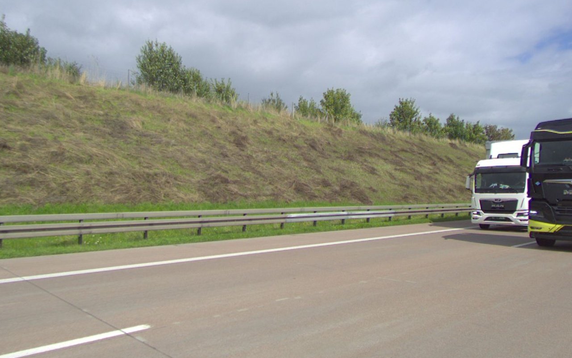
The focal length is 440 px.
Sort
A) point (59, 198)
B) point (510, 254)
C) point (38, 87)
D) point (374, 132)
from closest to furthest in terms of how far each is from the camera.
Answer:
point (510, 254), point (59, 198), point (38, 87), point (374, 132)

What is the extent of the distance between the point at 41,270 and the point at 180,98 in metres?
23.4

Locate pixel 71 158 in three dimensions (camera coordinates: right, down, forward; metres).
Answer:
(-9.06, -0.85, 17.97)

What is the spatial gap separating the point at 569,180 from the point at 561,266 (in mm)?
3845

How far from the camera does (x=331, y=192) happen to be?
1087 inches

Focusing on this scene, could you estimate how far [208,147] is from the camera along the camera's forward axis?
82.5 feet

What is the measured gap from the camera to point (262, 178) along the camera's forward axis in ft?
81.8

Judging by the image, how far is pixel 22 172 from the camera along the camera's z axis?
1559 cm

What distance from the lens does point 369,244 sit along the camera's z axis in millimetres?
13169

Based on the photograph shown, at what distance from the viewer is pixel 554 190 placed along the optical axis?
12646 millimetres

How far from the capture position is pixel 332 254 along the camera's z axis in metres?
10.9

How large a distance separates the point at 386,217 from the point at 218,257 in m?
14.7

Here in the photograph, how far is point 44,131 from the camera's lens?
18807 millimetres

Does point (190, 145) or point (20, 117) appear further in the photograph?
point (190, 145)

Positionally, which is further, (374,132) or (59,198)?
(374,132)

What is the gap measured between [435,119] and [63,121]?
188ft

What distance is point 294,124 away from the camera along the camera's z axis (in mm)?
36290

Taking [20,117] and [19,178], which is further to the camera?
[20,117]

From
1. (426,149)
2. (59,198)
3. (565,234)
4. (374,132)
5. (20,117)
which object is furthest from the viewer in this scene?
(426,149)

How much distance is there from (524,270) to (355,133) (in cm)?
3446

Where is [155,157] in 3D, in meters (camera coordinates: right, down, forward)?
(-6.40, -1.02, 21.28)

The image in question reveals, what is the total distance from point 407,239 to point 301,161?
52.4ft

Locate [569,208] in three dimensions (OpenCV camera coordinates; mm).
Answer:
(7496, 766, 12546)
